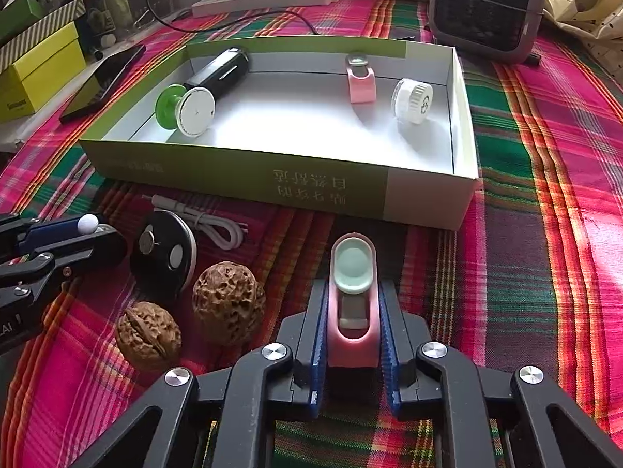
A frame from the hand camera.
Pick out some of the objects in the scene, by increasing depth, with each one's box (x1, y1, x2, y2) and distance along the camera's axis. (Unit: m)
1. brown walnut: [115, 302, 181, 371], 0.094 m
2. brown walnut: [192, 261, 265, 346], 0.103 m
3. black round device: [130, 209, 197, 307], 0.120 m
4. white coiled cable: [145, 195, 247, 251], 0.145 m
5. white plastic cap: [392, 78, 433, 124], 0.181 m
6. green and white box: [81, 36, 479, 230], 0.196 m
7. black smartphone: [59, 45, 145, 124], 0.259 m

